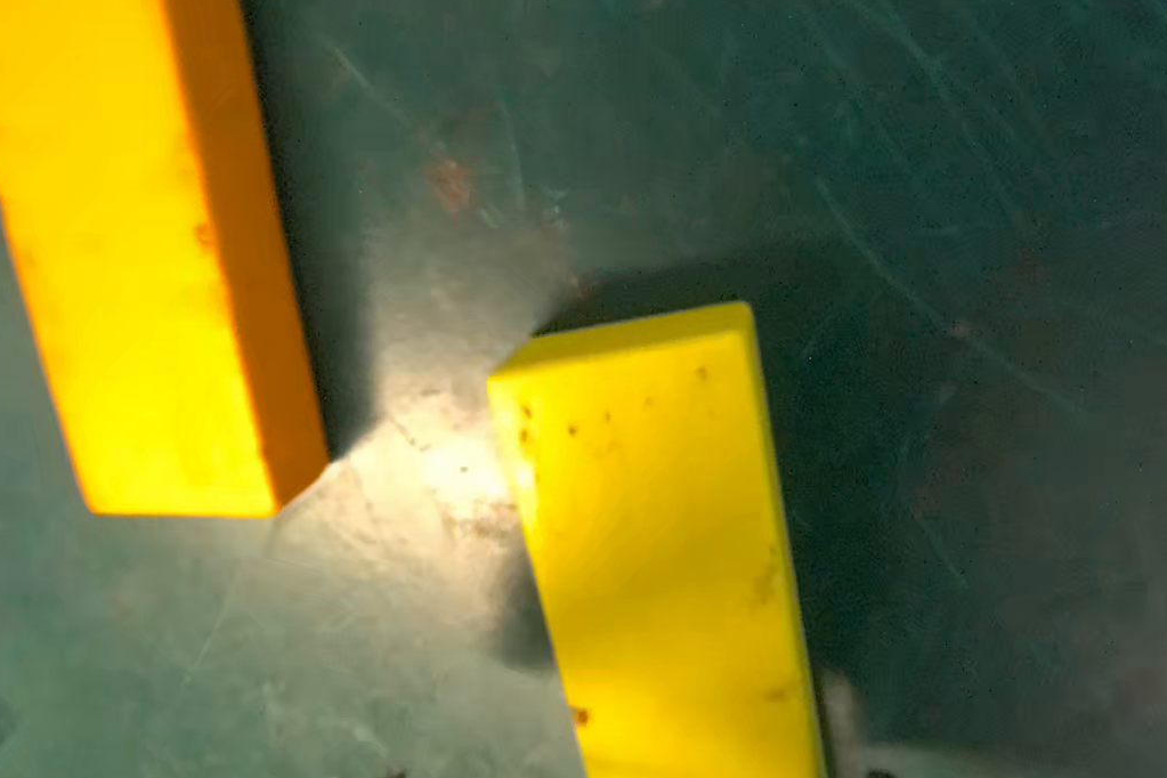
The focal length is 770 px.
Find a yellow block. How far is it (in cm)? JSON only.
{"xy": [625, 407], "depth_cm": 7.7}
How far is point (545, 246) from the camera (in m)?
0.091
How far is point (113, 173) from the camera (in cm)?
8.4
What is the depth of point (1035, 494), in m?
0.090
